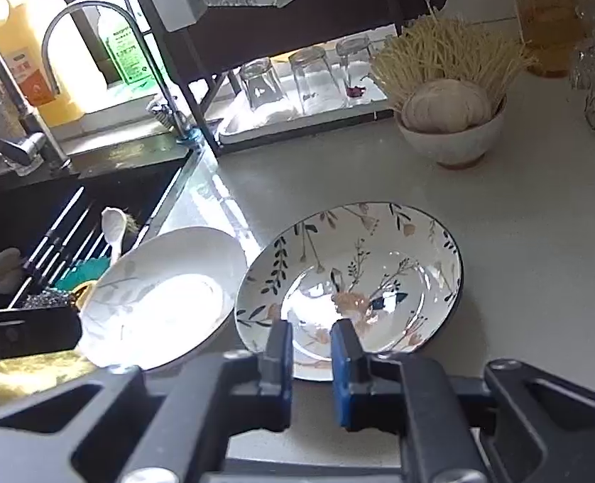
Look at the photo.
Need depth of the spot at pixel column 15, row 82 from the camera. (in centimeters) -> 78.9 cm
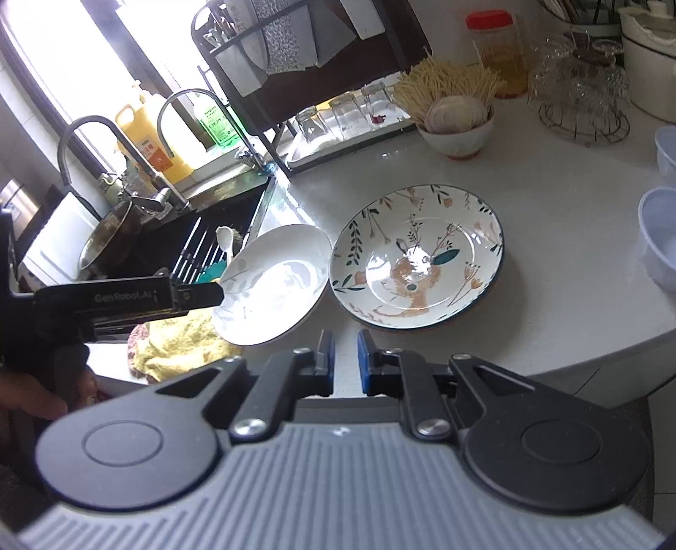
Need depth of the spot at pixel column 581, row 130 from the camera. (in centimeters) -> 33.8 cm
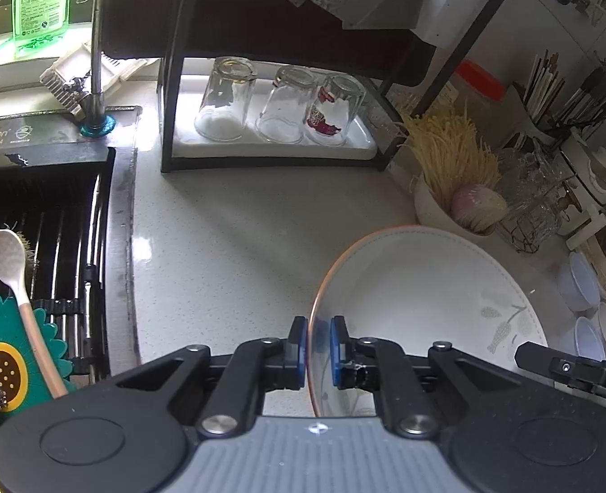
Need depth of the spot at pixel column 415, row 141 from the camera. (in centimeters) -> 33.8 cm
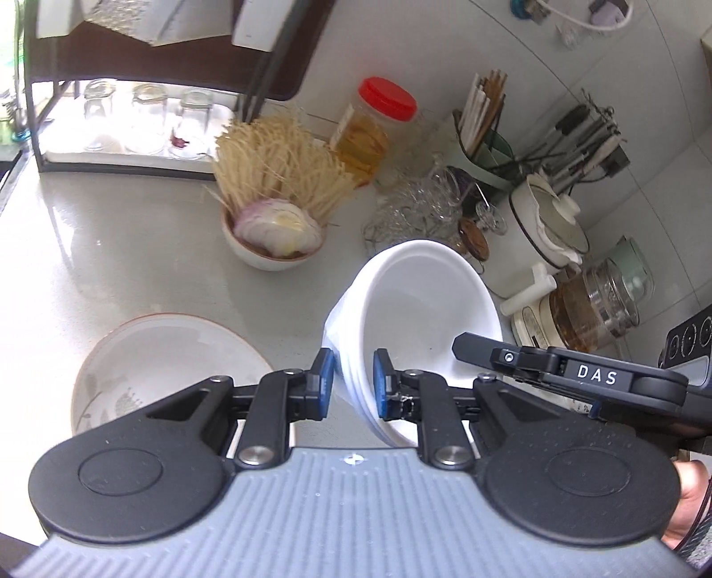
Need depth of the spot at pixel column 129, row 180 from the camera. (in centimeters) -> 33.4 cm
